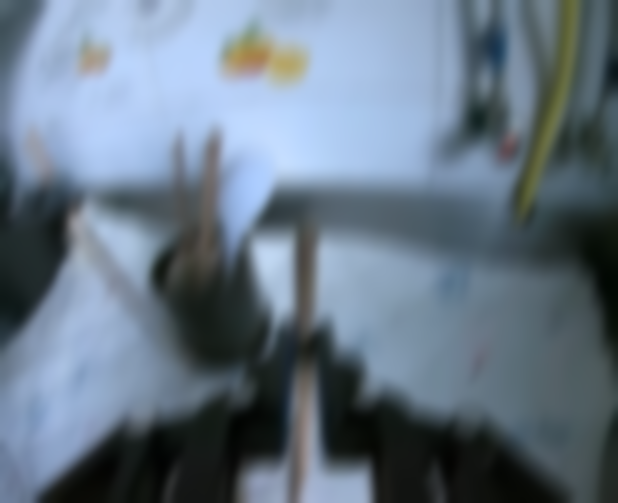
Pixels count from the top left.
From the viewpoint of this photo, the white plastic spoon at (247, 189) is 12.0 inches away.
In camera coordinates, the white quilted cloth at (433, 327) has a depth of 13.4 inches.
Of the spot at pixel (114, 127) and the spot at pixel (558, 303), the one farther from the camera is the spot at pixel (114, 127).
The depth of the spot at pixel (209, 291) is 13.0 inches.
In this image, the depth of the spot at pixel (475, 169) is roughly 13.1 inches.
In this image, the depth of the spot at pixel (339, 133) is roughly 13.5 inches.
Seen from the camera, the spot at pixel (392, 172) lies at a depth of 14.2 inches.
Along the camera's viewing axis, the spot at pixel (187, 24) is 11.0 inches out.
